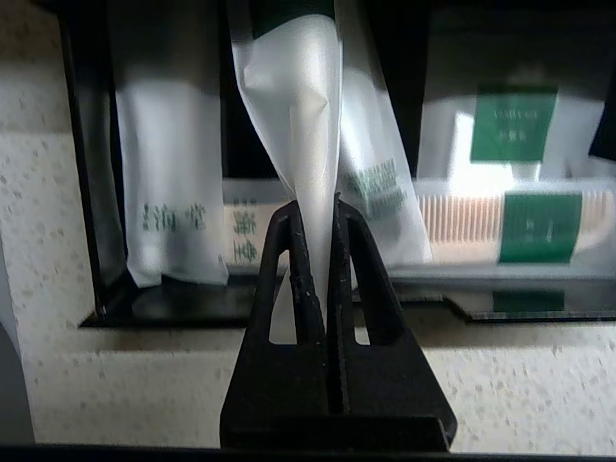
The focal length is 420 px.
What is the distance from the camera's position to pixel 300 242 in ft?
0.376

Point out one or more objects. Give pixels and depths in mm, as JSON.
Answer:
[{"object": "tray", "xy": [238, 301], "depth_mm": 147}, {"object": "comb packet", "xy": [518, 221], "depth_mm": 163}, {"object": "long slim white translucent packet", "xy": [296, 109], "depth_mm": 117}]

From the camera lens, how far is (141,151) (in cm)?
14.2

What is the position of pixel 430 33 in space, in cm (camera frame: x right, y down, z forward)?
(4.3, -7.1, 15.2)

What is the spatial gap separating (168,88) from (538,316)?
5.71 inches

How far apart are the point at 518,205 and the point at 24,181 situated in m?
0.203

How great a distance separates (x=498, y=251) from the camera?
0.545ft

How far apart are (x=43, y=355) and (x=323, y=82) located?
18.3 centimetres

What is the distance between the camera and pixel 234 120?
0.154m

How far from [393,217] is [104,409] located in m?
0.170

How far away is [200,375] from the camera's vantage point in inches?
7.84

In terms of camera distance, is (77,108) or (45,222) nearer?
(77,108)

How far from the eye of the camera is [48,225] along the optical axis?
17.8 cm

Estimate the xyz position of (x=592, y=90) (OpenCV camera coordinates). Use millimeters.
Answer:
(103, -51, 159)

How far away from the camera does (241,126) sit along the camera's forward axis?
0.510ft

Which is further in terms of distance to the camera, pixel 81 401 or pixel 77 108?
pixel 81 401

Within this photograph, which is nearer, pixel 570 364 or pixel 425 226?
pixel 425 226

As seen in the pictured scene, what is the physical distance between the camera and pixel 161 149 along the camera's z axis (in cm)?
14.3
